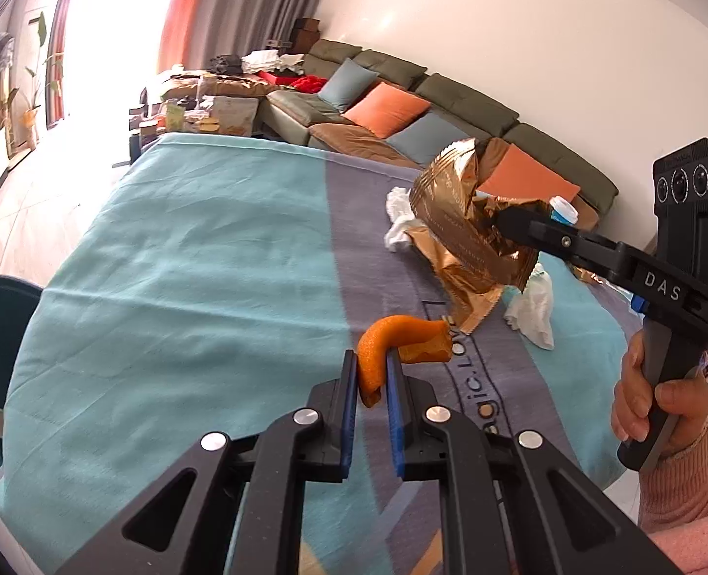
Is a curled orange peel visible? Yes
